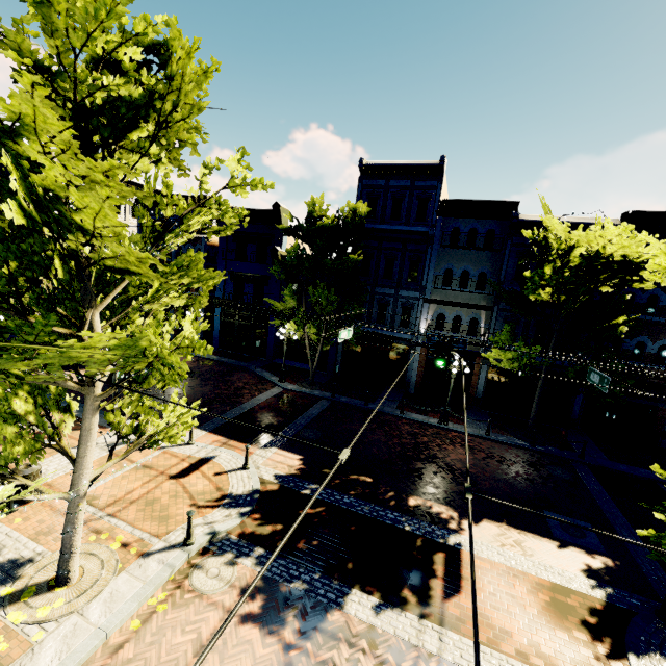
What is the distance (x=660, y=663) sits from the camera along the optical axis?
6.81 metres

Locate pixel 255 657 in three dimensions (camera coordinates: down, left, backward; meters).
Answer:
(5.97, 1.43, -6.13)

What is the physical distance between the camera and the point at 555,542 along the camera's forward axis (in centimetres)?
995

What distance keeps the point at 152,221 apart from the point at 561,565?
12932mm

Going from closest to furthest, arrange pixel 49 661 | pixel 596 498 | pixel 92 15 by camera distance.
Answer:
pixel 92 15 → pixel 49 661 → pixel 596 498

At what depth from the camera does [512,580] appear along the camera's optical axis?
844 cm

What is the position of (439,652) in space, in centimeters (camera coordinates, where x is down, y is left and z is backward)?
(629, -210, -655)

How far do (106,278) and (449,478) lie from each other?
12675mm

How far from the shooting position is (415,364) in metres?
21.6

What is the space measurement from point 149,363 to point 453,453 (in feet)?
44.1

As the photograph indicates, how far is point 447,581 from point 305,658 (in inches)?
153

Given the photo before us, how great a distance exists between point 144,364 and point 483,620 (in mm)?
8839

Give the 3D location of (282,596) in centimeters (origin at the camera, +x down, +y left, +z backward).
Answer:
(580, 111, -732)

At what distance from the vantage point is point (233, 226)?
6.93 meters

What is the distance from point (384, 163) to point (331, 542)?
66.6 ft

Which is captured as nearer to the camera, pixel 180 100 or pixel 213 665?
pixel 180 100

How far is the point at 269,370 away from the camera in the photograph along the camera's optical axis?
906 inches

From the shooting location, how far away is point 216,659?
6023 mm

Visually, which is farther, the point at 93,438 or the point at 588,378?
the point at 588,378

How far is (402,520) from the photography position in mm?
10094

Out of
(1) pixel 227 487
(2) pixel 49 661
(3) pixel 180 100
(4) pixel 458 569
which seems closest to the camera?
(3) pixel 180 100

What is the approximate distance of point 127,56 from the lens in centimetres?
380

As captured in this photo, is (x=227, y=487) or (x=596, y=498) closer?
(x=227, y=487)
